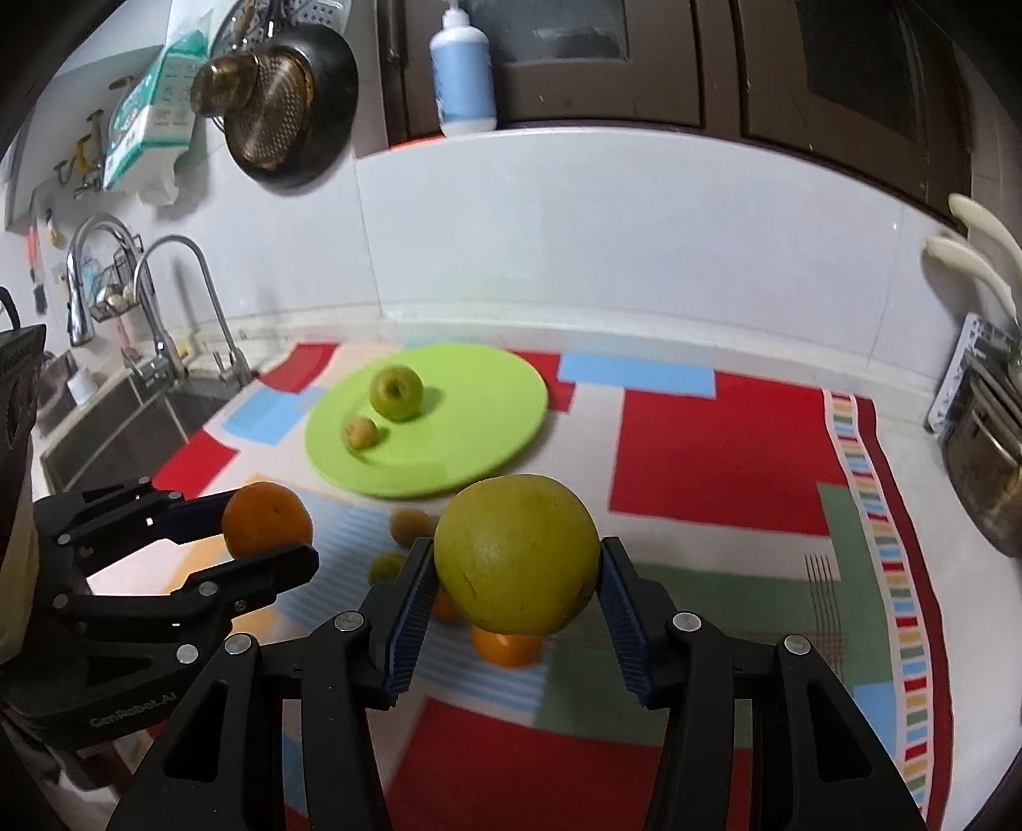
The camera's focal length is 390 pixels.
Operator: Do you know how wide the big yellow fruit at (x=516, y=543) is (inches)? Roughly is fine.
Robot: About 2 inches.
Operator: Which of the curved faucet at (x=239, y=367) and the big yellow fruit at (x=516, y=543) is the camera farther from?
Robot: The curved faucet.
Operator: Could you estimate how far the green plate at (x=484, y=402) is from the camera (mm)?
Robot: About 353 millimetres.
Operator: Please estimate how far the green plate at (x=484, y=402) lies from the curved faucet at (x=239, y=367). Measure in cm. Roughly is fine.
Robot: About 39 centimetres.
